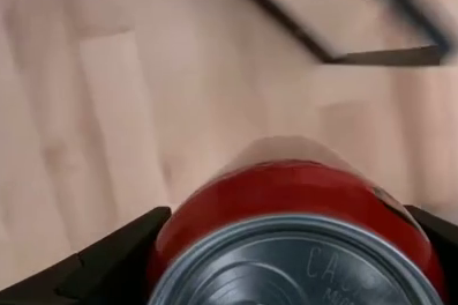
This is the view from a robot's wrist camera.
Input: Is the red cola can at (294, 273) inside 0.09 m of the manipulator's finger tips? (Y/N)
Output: Y.
